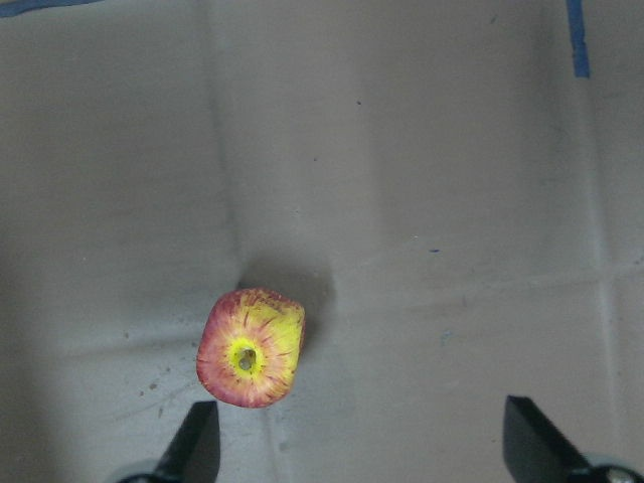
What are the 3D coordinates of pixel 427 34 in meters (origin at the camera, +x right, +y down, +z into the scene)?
(0.068, -0.137, 0.307)

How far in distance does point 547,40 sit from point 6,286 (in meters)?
0.40

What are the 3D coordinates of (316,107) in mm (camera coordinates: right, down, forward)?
(-5, -90, 311)

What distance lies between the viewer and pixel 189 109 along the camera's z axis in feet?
1.02

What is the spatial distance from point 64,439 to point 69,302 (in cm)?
9.8

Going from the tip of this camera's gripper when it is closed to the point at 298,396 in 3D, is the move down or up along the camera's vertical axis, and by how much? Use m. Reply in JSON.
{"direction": "down", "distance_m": 0.050}

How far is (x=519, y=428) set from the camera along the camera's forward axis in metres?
0.13

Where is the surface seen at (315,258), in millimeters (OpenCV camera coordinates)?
(-5, 10, 319)

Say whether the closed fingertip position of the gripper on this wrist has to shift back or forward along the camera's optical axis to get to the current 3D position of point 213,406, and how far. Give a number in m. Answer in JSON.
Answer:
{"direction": "back", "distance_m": 0.021}

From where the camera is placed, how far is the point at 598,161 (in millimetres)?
314

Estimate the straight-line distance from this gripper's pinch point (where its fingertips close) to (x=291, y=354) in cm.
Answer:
10.6

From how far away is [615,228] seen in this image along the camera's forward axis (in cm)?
31.7

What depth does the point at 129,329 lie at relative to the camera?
323 millimetres

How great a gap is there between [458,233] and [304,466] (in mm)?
195

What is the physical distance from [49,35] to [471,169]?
0.29 metres

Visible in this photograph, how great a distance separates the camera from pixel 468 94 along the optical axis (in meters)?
0.31

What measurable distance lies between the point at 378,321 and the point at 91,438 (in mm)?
219

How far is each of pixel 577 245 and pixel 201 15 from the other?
29.5cm

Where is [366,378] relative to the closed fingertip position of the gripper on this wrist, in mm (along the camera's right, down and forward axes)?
(18, 37, 164)

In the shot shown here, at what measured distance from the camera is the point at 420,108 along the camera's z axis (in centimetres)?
31.1

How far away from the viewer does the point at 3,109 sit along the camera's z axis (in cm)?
31.2

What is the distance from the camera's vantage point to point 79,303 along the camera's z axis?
1.056 feet
